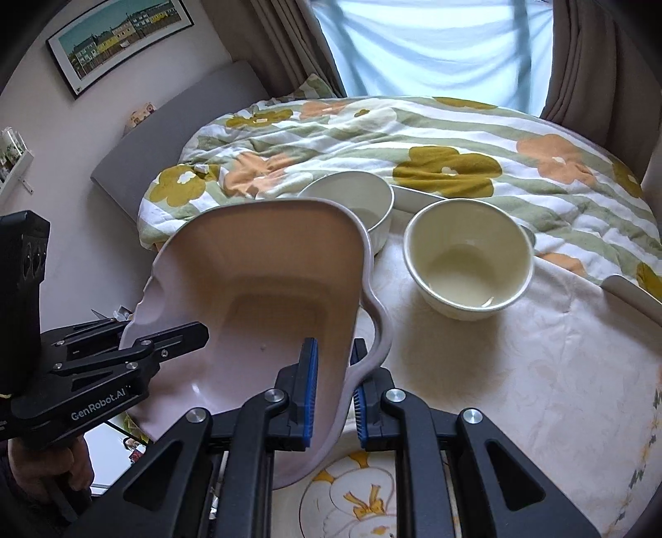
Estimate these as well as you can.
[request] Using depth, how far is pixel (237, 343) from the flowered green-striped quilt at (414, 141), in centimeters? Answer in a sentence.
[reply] A string stretched from pixel (237, 343) to the flowered green-striped quilt at (414, 141) would measure 71.9 centimetres.
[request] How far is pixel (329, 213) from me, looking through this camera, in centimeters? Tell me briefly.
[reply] Looking through the camera, pixel (329, 213) is about 13.1 centimetres away.
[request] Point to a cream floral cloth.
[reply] (538, 373)
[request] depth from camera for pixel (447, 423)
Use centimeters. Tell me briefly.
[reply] The image puts pixel (447, 423) at a depth of 6.6 centimetres.
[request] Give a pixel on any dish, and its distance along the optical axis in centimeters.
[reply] (257, 290), 18.4 centimetres
